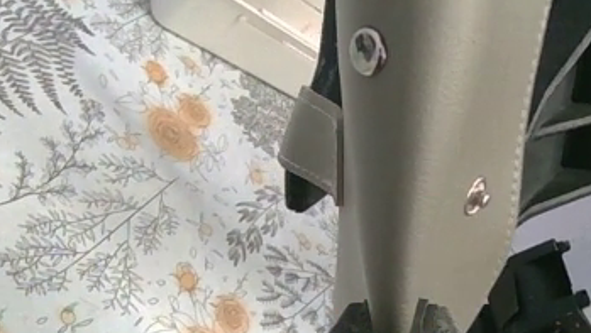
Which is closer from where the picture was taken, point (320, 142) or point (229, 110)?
point (320, 142)

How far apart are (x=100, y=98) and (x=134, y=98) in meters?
0.030

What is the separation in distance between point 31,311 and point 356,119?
1.025 ft

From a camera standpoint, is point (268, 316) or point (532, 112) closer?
point (532, 112)

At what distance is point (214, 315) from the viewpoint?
0.466 meters

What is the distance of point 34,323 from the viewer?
37.8 cm

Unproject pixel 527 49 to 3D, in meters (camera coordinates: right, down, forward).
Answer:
(0.038, -0.019, 0.116)

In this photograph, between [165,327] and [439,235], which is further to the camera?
[165,327]

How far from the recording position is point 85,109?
492 millimetres

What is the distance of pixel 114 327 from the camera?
408 millimetres

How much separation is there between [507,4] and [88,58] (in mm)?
449

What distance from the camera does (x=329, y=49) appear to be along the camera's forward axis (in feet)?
0.707

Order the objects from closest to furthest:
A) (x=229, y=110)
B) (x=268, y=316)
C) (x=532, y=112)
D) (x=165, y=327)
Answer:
1. (x=532, y=112)
2. (x=165, y=327)
3. (x=268, y=316)
4. (x=229, y=110)

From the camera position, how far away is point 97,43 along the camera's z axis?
0.536m

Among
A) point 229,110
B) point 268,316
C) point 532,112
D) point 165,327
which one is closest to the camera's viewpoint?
point 532,112

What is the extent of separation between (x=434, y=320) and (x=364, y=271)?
0.053 feet

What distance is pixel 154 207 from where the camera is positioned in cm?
48.5

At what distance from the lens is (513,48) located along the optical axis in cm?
11.3

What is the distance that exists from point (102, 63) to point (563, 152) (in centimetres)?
37.8

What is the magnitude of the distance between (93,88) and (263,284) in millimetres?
172

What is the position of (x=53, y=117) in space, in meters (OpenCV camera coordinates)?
(-0.142, -0.028, 0.467)

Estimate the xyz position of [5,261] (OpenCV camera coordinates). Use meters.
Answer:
(-0.143, 0.049, 0.386)

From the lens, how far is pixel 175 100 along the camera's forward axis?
56.2 centimetres
